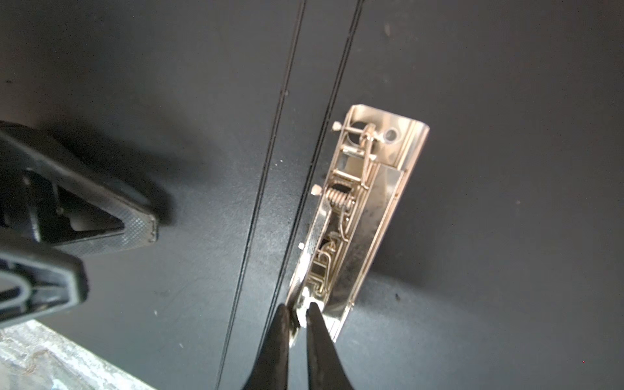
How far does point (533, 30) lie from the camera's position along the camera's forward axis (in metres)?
0.065

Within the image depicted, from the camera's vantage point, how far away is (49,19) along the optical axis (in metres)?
0.104

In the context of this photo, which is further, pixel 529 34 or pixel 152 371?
pixel 152 371

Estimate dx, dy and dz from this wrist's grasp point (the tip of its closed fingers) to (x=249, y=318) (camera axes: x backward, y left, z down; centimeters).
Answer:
(-2.4, 2.5, 1.4)

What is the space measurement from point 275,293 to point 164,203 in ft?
0.236

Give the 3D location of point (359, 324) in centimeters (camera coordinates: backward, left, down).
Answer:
(-10.3, -2.9, 5.9)

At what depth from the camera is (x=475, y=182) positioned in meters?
0.078

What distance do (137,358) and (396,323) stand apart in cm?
17.4

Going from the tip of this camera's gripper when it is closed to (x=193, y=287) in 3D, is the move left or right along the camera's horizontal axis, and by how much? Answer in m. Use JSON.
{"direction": "left", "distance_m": 0.058}

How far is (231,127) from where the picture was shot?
95 millimetres

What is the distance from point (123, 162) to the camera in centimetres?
11.4

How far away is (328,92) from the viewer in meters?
0.083

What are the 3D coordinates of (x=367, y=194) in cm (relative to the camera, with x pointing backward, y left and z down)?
(-8.3, -2.6, 0.1)

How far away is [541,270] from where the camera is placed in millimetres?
80

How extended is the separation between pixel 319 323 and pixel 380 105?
77 mm

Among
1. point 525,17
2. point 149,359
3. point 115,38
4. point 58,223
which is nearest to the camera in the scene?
point 525,17

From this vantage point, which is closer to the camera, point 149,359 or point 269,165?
point 269,165

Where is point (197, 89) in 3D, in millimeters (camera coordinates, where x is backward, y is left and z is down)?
(-95, 44, -41)

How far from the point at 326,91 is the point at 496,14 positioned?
5.5 centimetres

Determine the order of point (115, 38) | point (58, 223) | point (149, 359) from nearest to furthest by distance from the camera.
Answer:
point (115, 38)
point (58, 223)
point (149, 359)

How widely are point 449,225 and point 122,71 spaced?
0.156 metres

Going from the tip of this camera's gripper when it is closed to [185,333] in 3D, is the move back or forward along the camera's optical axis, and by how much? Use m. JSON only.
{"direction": "forward", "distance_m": 0.039}

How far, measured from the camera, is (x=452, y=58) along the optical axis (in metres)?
0.071

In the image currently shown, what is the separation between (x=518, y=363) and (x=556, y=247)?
0.162 feet

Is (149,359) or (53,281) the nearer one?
(53,281)

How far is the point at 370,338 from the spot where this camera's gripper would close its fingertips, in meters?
0.040

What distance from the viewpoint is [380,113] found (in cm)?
7.9
